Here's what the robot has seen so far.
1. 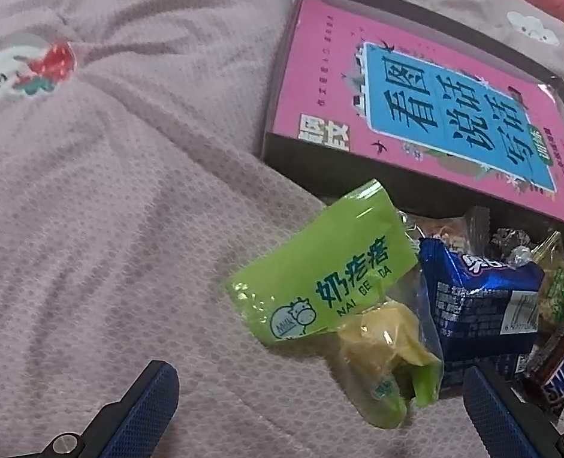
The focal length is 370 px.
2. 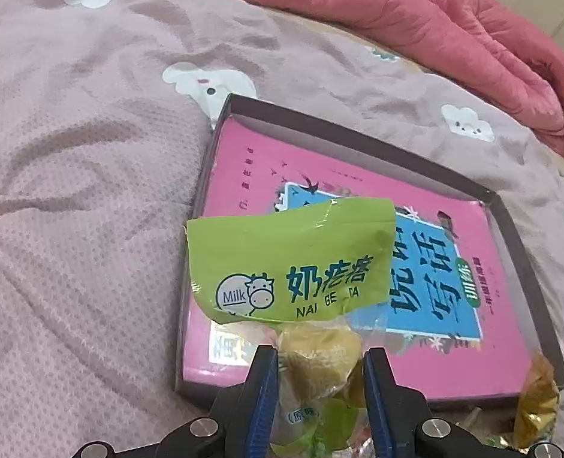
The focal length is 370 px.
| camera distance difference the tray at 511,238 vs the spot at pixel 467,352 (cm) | 8.8 |
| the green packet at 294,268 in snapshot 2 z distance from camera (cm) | 10.9 |
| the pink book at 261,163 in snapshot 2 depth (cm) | 28.6 |
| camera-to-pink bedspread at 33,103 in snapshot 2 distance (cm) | 22.8 |
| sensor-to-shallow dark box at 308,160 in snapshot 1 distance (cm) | 17.0 |
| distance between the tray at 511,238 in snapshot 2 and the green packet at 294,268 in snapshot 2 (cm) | 32.1 |
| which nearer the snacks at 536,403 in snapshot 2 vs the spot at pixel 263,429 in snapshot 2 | spot at pixel 263,429 in snapshot 2 |
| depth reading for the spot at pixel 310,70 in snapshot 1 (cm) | 23.9 |
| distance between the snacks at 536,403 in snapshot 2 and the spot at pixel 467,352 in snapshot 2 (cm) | 7.0 |
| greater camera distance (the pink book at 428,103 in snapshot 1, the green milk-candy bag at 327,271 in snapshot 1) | pink book |
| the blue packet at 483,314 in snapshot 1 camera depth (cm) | 13.4 |
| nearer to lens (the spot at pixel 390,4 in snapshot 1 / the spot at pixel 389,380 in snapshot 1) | spot at pixel 389,380 in snapshot 1 |
